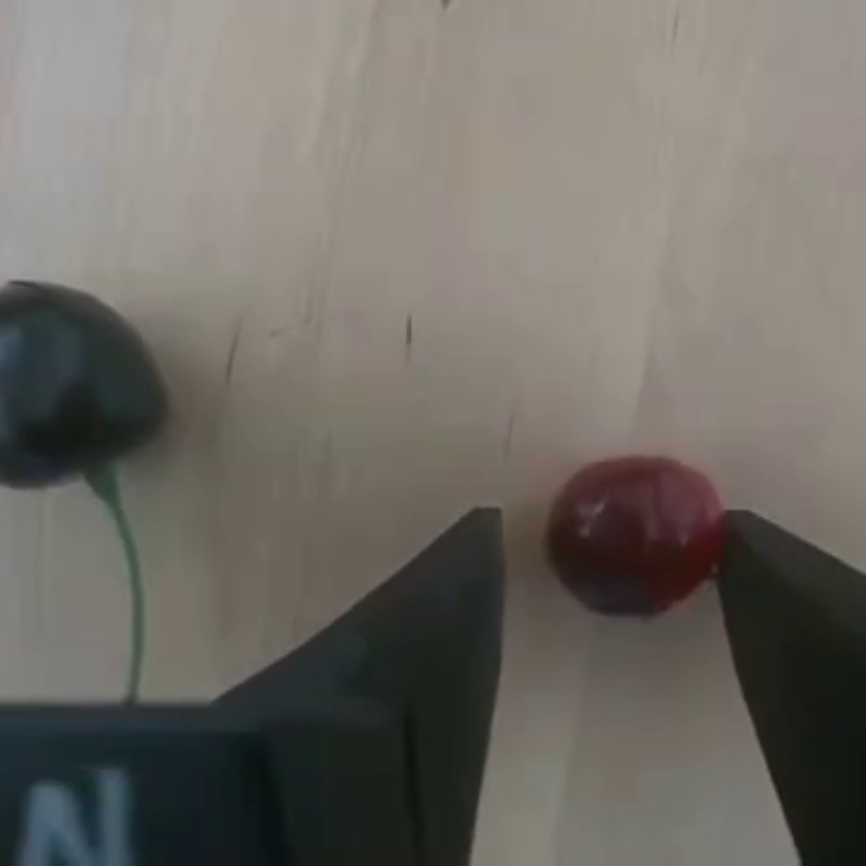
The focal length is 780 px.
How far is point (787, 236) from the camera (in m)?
0.11
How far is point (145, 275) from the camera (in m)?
0.11
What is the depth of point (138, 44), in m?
0.11
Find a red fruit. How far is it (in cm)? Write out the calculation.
Pixel: (636, 518)
Opposite edges: (635, 458), (635, 614)
Size in pixels = 614 − 458 = 156 px
True size ≈ 2.1 cm
Distance = focal length × true size ÷ size in pixels = 780 × 2.1 ÷ 156 = 10.5 cm
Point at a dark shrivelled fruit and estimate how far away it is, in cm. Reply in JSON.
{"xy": [54, 386], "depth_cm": 9.2}
